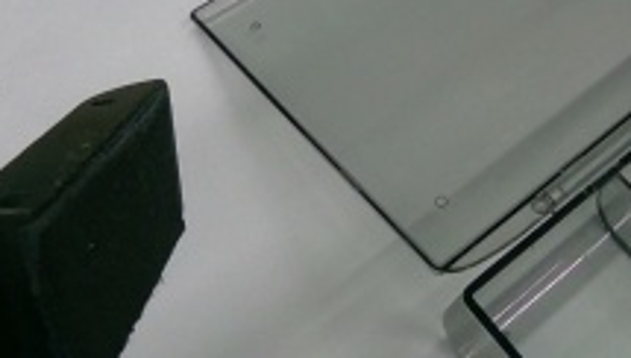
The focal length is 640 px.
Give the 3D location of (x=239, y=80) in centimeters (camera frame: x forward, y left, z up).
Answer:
(20.9, 2.4, 3.2)

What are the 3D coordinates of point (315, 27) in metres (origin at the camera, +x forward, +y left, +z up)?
(0.216, 0.000, 0.052)

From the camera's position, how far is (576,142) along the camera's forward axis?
199 millimetres

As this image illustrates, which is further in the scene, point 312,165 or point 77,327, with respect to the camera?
point 312,165

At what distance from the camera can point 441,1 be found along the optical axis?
0.219 metres

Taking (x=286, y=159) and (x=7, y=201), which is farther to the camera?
(x=286, y=159)

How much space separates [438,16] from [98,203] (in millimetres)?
165

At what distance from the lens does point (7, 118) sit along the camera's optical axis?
20.6 centimetres

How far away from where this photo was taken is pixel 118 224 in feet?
0.275

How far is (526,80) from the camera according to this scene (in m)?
0.207

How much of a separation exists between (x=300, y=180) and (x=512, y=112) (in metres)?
0.072

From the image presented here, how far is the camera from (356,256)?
18.8 centimetres

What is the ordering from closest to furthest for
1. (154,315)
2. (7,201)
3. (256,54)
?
(7,201) → (154,315) → (256,54)

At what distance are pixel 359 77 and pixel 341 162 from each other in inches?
1.22

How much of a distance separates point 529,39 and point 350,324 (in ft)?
0.374

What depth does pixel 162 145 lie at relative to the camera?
94 mm

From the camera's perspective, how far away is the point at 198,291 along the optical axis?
0.186 meters

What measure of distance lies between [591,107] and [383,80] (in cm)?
7.0

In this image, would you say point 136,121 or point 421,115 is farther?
point 421,115

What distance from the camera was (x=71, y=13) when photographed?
22.0 cm

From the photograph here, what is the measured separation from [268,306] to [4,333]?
114 millimetres

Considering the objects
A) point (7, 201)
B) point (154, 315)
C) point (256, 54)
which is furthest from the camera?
point (256, 54)

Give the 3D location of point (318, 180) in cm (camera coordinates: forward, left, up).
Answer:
(19.7, -0.1, 0.0)
